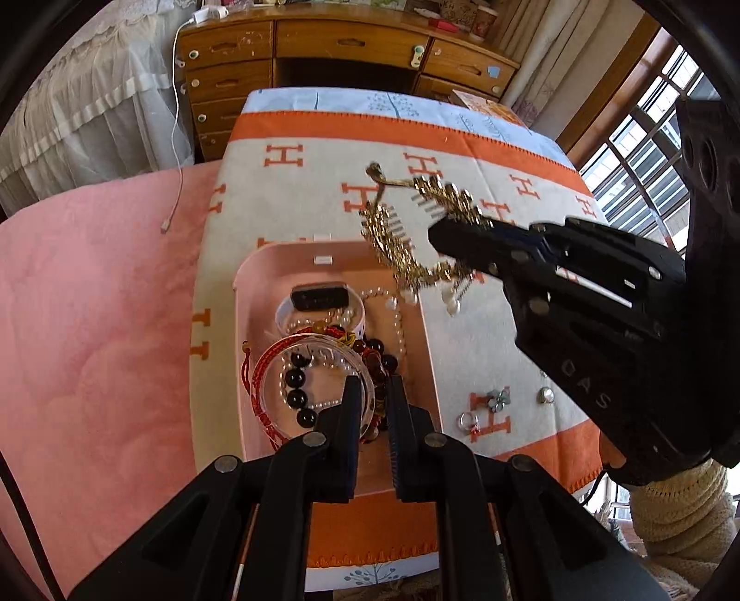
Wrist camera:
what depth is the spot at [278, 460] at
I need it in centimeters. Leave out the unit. 6.7
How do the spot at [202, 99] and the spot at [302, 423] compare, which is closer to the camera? spot at [302, 423]
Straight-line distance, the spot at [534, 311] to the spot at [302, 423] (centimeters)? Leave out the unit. 17.0
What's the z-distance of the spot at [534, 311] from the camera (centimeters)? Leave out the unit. 7.8
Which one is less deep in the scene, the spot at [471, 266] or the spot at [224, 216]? spot at [471, 266]
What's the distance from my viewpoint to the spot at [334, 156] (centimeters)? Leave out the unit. 30.4
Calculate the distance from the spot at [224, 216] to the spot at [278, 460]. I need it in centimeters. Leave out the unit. 26.0
